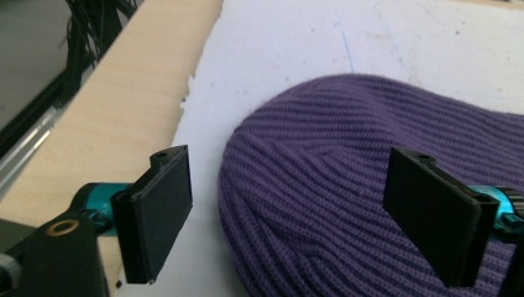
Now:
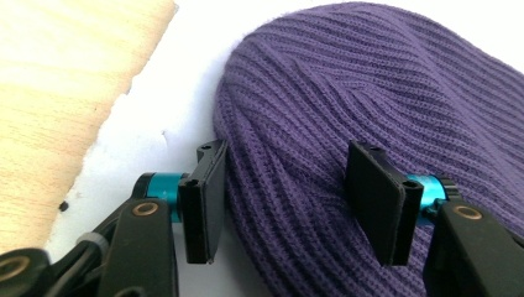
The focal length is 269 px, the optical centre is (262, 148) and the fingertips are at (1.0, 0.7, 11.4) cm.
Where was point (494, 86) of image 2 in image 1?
[450, 122]
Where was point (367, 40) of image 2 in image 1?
[330, 112]
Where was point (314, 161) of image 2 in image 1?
[296, 222]
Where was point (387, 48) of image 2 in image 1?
[347, 115]
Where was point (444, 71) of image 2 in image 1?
[403, 118]
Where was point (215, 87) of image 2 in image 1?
[217, 174]
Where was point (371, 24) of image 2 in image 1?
[331, 98]
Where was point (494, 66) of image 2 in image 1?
[447, 105]
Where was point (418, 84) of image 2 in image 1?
[377, 139]
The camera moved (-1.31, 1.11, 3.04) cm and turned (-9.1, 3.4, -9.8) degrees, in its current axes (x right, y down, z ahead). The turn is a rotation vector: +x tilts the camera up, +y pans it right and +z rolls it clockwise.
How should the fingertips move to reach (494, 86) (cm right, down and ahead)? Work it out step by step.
In image 1: (450, 122)
Lens distortion: small
Corrected for the turn = (450, 122) rotated by (9.1, -3.4, 9.8) degrees = (436, 111)
Parallax in x = 436 - 494 = -58 px
Pixels from centre = 436 - 262 = 174 px
Depth = (focal length × move right - pixels from centre × move ahead) / parallax = (269 × (-1.31) - 174 × 3.04) / (-58) = (-352.39 - 528.96) / (-58) = -881.35 / (-58) = 15.2 cm
Right of the camera ≈ 13.3 cm
Down from the camera ≈ -3.6 cm
From the fingertips = (right, down, depth) - fingertips = (13.3, -3.6, 15.2) - (1.0, 0.7, 11.4) = (12.3, -4.3, 3.8) cm
Between the fingers? no
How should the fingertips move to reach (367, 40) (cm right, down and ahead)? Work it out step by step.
In image 1: (330, 112)
Lens distortion: small
Corrected for the turn = (330, 112) rotated by (9.1, -3.4, 9.8) degrees = (324, 79)
Parallax in x = 324 - 367 = -43 px
Pixels from centre = 324 - 262 = 62 px
Depth = (focal length × move right - pixels from centre × move ahead) / parallax = (269 × (-1.31) - 62 × 3.04) / (-43) = (-352.39 - 188.48) / (-43) = -540.87 / (-43) = 12.6 cm
Right of the camera = (x - centre x) × depth / focal length = (367 - 262) × 12.6 / 269 = 4.9 cm
Down from the camera = (y - centre y) × depth / focal length = (40 - 148) × 12.6 / 269 = -5.1 cm
From the fingertips = (right, down, depth) - fingertips = (4.9, -5.1, 12.6) - (1.0, 0.7, 11.4) = (3.9, -5.8, 1.2) cm
Between the fingers? no
